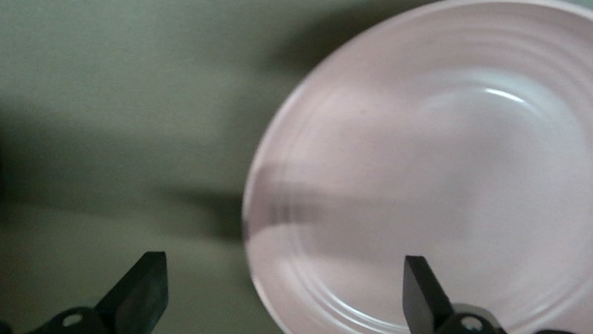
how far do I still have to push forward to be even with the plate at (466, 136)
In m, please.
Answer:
The fingertips would come level with the plate at (466, 136) after a forward move of 0.03 m.
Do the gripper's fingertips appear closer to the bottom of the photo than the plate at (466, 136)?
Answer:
Yes.
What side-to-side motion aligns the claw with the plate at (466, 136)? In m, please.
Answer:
To line the gripper up with the plate at (466, 136), it needs to move 0.08 m to the right.
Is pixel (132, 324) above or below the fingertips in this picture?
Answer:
Pixel (132, 324) appears below the fingertips in the picture.
